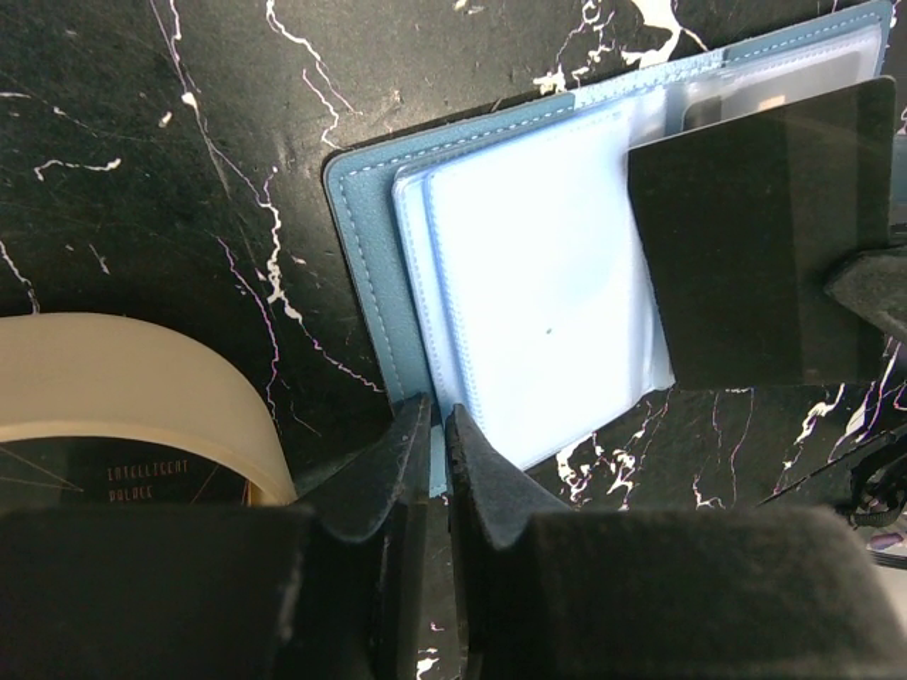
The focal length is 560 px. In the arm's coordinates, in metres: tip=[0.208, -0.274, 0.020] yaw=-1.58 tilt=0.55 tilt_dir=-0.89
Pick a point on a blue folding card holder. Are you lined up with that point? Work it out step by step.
Blue folding card holder: at (496, 319)
Spot straight below the gripper: (428, 403)
Gap right in the image ≈ 0.015 m
Gap up in the image ≈ 0.027 m
Image right, in the arm's axes = (cos(yaw), sin(yaw)) = (cos(-1.58), sin(-1.58)) = (-0.009, -1.000)
Image up, in the arm's axes = (-sin(yaw), cos(yaw)) = (1.000, -0.009)
Move = gap right · image right + gap up · image up = 0.015 · (-0.009, -1.000) + 0.027 · (1.000, -0.009) = (0.027, -0.015) m
Goal = tip + move = (0.208, -0.274) + (0.027, -0.015) = (0.235, -0.289) m
Length of the move = √(0.027² + (-0.015)²) = 0.031 m
Lined up (within 0.02 m)? 0.031 ≥ 0.02, so no
